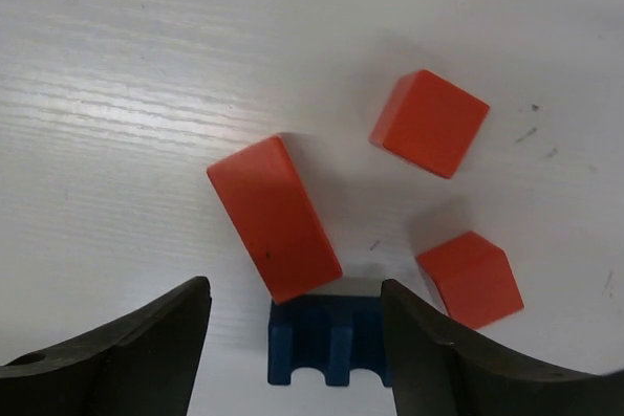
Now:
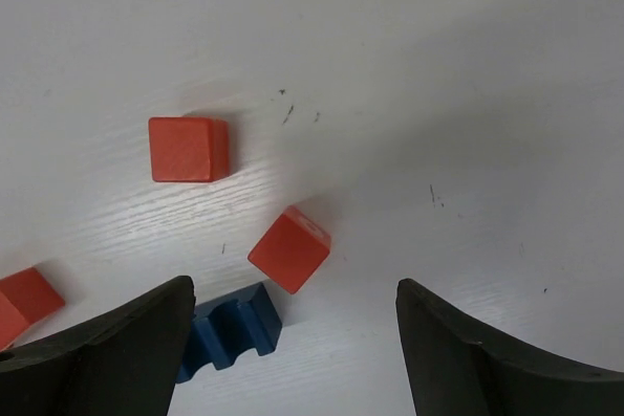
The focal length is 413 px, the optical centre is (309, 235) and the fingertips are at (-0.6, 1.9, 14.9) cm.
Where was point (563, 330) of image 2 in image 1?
out of view
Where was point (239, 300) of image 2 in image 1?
[378, 312]
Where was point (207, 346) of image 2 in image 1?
[331, 355]
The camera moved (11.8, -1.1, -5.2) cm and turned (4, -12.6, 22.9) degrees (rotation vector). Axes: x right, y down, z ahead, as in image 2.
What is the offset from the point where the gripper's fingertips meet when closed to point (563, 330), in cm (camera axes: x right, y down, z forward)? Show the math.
Match in image 1: out of view, so can't triangulate
Depth ≈ 22.3 cm
Right of the camera ≈ 13.9 cm
Down from the camera ≈ 5.2 cm
Offset = (right, down, depth) - fingertips = (13.9, 5.2, 22.3) - (-0.6, 1.9, 14.9) = (14.5, 3.3, 7.4) cm
Between the fingers? no
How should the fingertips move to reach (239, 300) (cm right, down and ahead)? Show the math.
Match in image 1: (378, 312)
Lens distortion: small
Without the rotation = (378, 312) rotated by (-4, 12.6, -22.9) degrees = (509, 293)
Disparity in x = 509 - 239 = 270 px
Pixels from centre = 509 - 309 = 200 px
Depth = (focal length × move right - pixels from centre × move ahead) / disparity = (413 × 11.8 - 200 × (-5.2)) / 270 = (4873.4 - (-1040)) / 270 = 5913.4 / 270 = 21.9 cm
Right of the camera = (x - centre x) × depth / focal length = (239 - 309) × 21.9 / 413 = -3.7 cm
Down from the camera = (y - centre y) × depth / focal length = (300 - 235) × 21.9 / 413 = 3.4 cm
Offset = (right, down, depth) - fingertips = (-3.7, 3.4, 21.9) - (-0.6, 1.9, 14.9) = (-3.1, 1.5, 7.0) cm
Between the fingers? no
